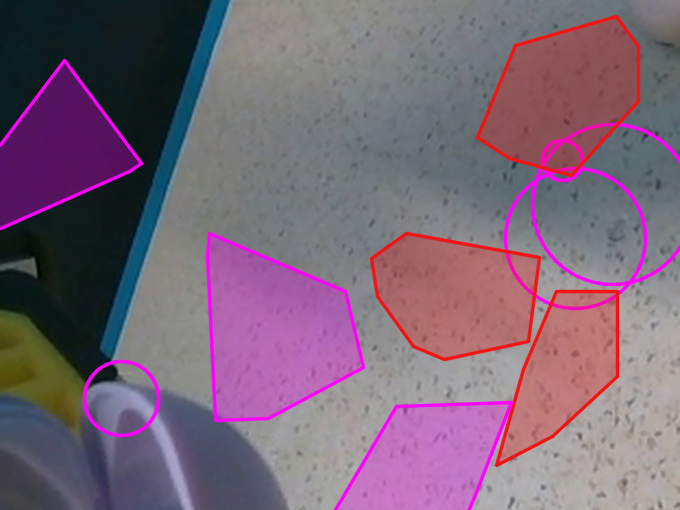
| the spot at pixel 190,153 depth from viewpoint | 64.4 centimetres |
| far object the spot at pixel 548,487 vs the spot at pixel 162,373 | The spot at pixel 162,373 |
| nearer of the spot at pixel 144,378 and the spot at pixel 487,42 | The spot at pixel 487,42 |
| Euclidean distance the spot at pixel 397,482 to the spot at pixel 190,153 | 37.8 centimetres |
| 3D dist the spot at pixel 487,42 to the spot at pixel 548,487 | 18.8 centimetres |
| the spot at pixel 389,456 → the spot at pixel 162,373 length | 27.4 centimetres |
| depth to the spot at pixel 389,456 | 33.6 centimetres |
